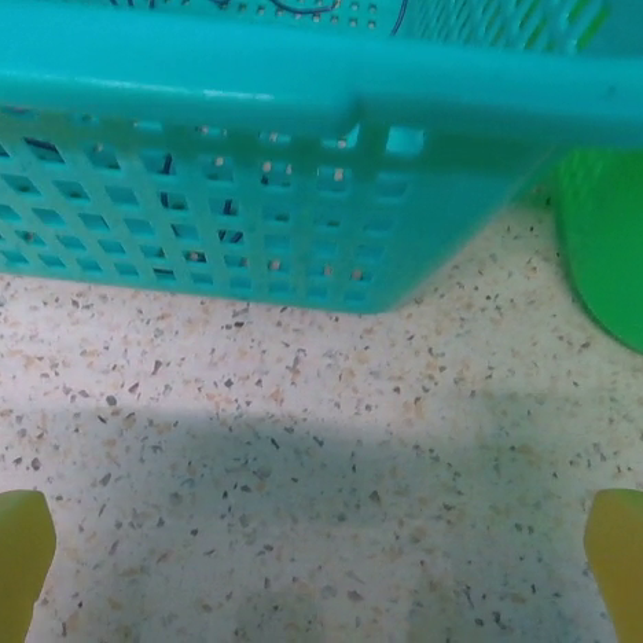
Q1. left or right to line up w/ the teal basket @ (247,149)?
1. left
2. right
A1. 1

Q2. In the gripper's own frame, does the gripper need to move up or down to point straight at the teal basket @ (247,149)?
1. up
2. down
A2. 1

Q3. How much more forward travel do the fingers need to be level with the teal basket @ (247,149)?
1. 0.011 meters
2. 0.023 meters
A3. 2

